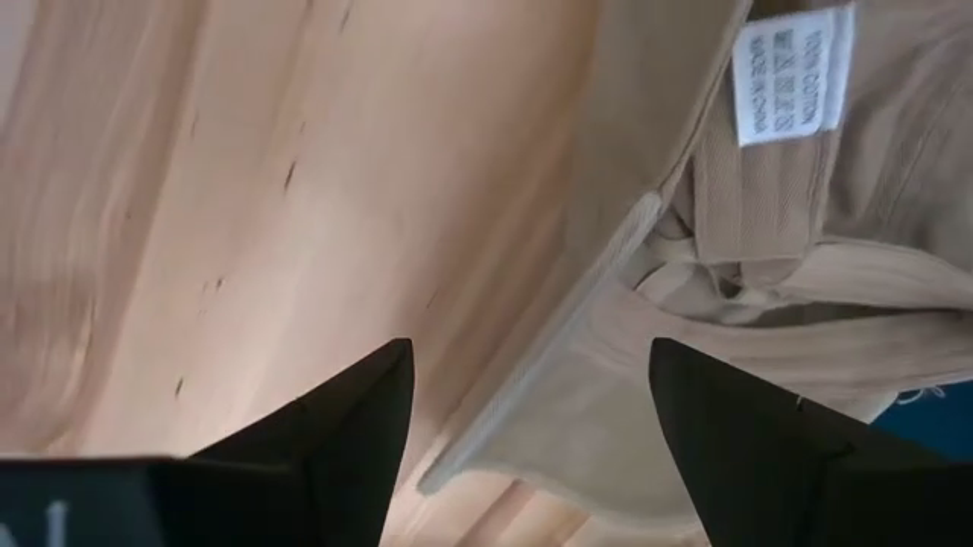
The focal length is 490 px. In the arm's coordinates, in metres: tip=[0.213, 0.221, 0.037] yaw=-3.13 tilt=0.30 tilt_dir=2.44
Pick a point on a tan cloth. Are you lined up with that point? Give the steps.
Tan cloth: at (843, 325)
Spot straight below the gripper: (484, 252)
Offset right in the image ≈ 0.138 m
Offset up in the image ≈ -0.041 m
Image right, in the arm's axes = (cos(yaw), sin(yaw)) = (cos(-3.13), sin(-3.13)) = (-1.000, -0.012)
Image up, in the arm's axes = (-sin(yaw), cos(yaw)) = (0.012, -1.000)
Move = offset right × image right + offset up × image up = 0.138 × (-1.000, -0.012) + (-0.041) × (0.012, -1.000) = (-0.138, 0.039) m
Target = tip + move = (0.213, 0.221) + (-0.138, 0.039) = (0.075, 0.260) m
Length of the move = √((-0.138)² + 0.039²) = 0.143 m
Lined up (within 0.02 m)? 0.143 ≥ 0.02, so no
